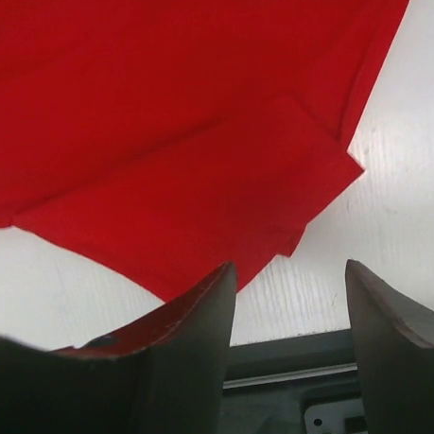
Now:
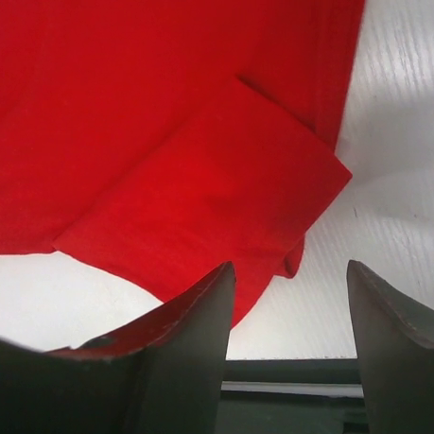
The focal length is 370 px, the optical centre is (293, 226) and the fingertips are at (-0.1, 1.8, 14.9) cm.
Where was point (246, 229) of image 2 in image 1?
[261, 211]
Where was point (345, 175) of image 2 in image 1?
[355, 173]
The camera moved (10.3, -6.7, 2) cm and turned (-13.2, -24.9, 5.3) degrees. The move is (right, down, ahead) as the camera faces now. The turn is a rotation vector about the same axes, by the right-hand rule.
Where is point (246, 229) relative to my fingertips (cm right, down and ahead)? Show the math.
In image 1: (261, 211)
Lens distortion: small
Corrected for the turn = (261, 211) rotated by (13.2, 24.9, -5.3) degrees = (424, 114)
Parallax in x = 424 - 246 = 178 px
Pixels from centre = 424 - 293 = 131 px
Depth = (focal length × move right - pixels from centre × move ahead) / parallax = (370 × 10.3 - 131 × 2) / 178 = (3811 - 262) / 178 = 3549 / 178 = 19.9 cm
Right of the camera = (x - centre x) × depth / focal length = (246 - 293) × 19.9 / 370 = -2.5 cm
Down from the camera = (y - centre y) × depth / focal length = (229 - 226) × 19.9 / 370 = 0.2 cm
From the fingertips = (right, down, depth) - fingertips = (-2.5, 0.2, 19.9) - (-0.1, 1.8, 14.9) = (-2.4, -1.6, 5.0) cm
If I closed now, would that point be between the fingertips? no
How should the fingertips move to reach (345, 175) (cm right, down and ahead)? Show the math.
In image 1: (355, 173)
Lens distortion: small
Corrected for the turn = (355, 173) rotated by (13.2, 24.9, -5.3) degrees = (548, 43)
Parallax in x = 548 - 345 = 203 px
Pixels from centre = 548 - 293 = 255 px
Depth = (focal length × move right - pixels from centre × move ahead) / parallax = (370 × 10.3 - 255 × 2) / 203 = (3811 - 510) / 203 = 3301 / 203 = 16.3 cm
Right of the camera = (x - centre x) × depth / focal length = (345 - 293) × 16.3 / 370 = 2.3 cm
Down from the camera = (y - centre y) × depth / focal length = (175 - 226) × 16.3 / 370 = -2.2 cm
From the fingertips = (right, down, depth) - fingertips = (2.3, -2.2, 16.3) - (-0.1, 1.8, 14.9) = (2.4, -4.0, 1.4) cm
If I closed now, would that point be between the fingertips? no
